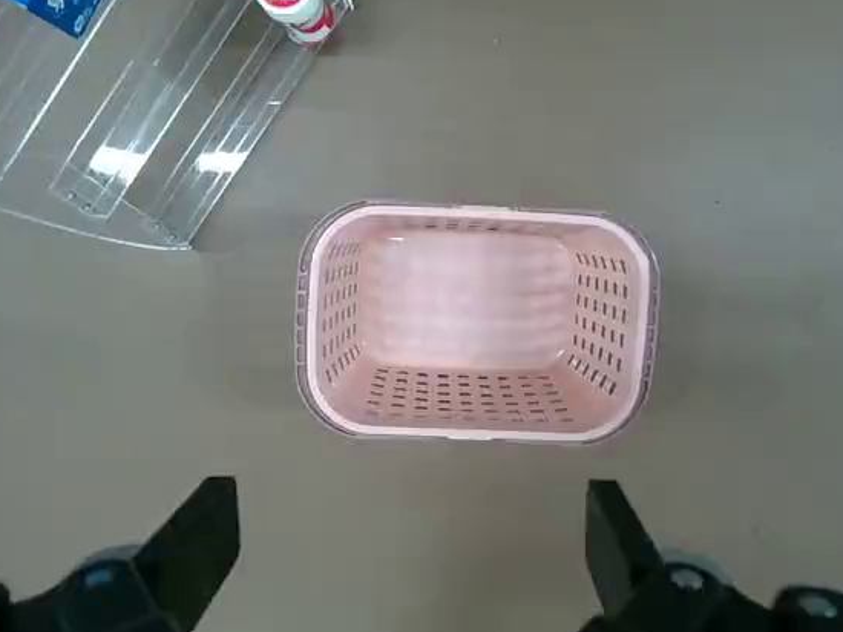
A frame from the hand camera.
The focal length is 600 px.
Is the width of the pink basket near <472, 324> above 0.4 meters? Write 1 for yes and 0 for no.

0

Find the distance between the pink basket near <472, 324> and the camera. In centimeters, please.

66.8 centimeters

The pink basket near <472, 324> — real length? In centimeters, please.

29.9 centimeters

